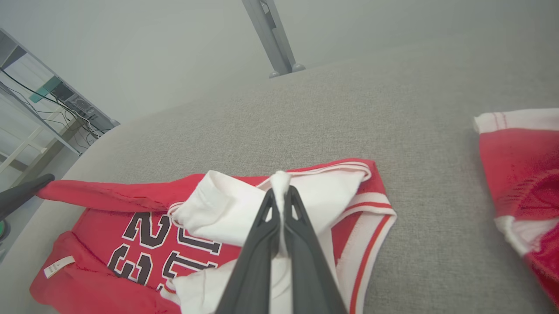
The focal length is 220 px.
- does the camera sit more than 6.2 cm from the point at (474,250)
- yep
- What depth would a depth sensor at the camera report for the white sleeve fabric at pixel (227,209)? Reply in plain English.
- From the viewpoint of this photo, the white sleeve fabric at pixel (227,209) is 14.3 cm away.
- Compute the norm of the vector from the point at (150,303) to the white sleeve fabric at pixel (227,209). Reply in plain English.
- The point at (150,303) and the white sleeve fabric at pixel (227,209) sit about 12.1 cm from each other.
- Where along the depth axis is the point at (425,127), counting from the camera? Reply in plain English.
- The z-distance from the camera to the point at (425,127) is 18.6 cm.
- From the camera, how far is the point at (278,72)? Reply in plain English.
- The z-distance from the camera to the point at (278,72) is 65.5 cm.
